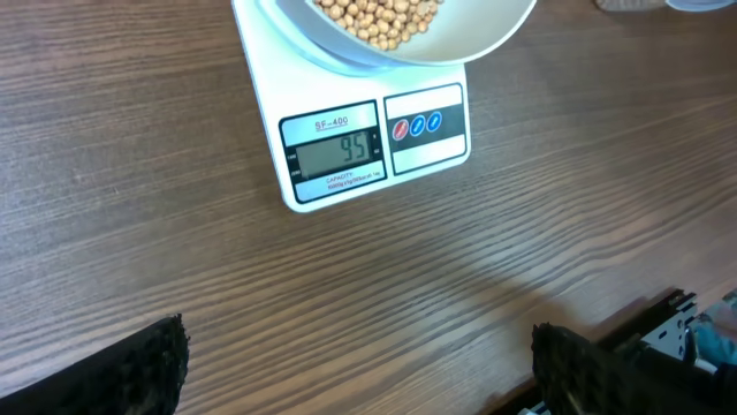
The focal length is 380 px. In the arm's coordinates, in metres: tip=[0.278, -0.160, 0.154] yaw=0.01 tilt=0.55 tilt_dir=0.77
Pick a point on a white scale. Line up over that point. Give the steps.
White scale: pixel (347, 151)
Going straight down, the gripper lands at: (265, 237)
Error right in the picture ≈ 0.051 m
Error up in the picture ≈ 0.057 m
Picture right, in the arm's axes = (cos(yaw), sin(yaw)) = (cos(0.01), sin(0.01)) = (1.000, 0.010)
Picture up, in the arm's axes = (-sin(yaw), cos(yaw)) = (-0.010, 1.000)
Move = error right × picture right + error up × picture up = 0.051 × (1.000, 0.010) + 0.057 × (-0.010, 1.000) = (0.050, 0.058) m
Target = tip + move = (0.278, -0.160) + (0.050, 0.058) = (0.328, -0.102) m
Distance to move = √(0.050² + 0.058²) = 0.077 m
Lined up already (within 0.02 m)? 0.077 ≥ 0.02, so no
